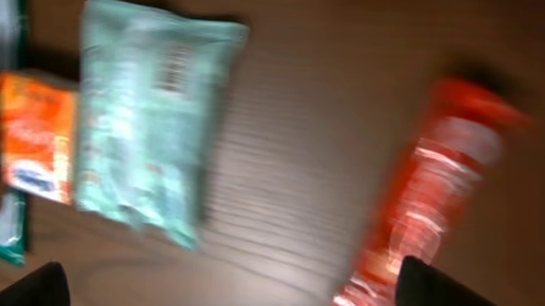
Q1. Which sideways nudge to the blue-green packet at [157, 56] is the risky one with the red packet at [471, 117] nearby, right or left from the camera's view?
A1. right

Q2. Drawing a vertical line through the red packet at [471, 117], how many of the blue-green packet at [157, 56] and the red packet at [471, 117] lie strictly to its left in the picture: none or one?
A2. one

